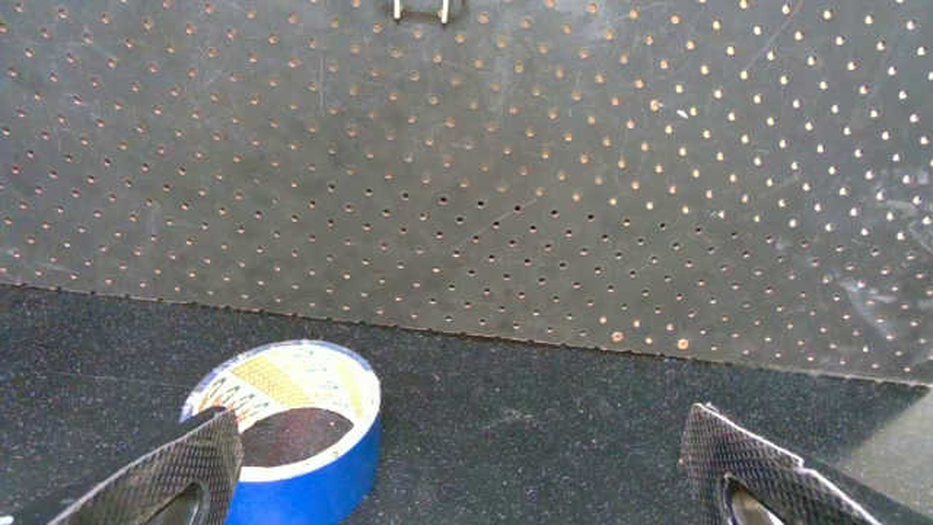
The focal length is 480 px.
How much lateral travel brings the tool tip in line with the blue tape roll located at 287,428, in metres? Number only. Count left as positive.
0.105
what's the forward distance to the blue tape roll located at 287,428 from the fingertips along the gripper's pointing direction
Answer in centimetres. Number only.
12.3
